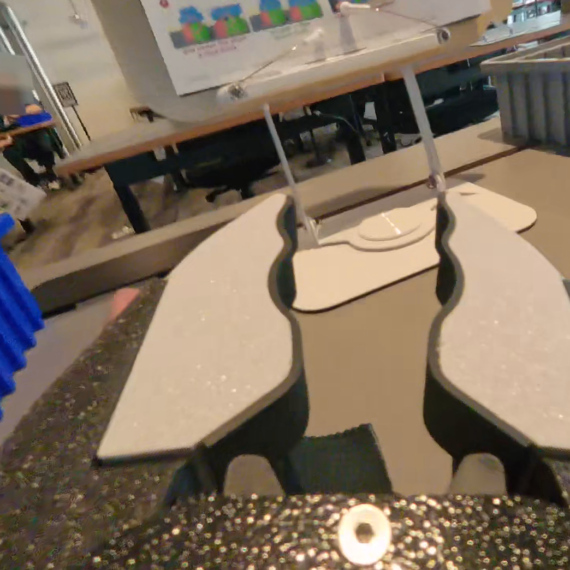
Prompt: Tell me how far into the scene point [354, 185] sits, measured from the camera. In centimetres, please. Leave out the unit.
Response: 55.7

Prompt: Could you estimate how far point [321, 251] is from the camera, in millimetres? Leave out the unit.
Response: 410

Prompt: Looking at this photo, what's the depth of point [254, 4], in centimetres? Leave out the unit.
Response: 34.4

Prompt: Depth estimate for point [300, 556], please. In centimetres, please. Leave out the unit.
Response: 5.2

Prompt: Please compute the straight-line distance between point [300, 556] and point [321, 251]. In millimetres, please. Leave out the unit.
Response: 366

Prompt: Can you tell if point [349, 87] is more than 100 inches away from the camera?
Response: no

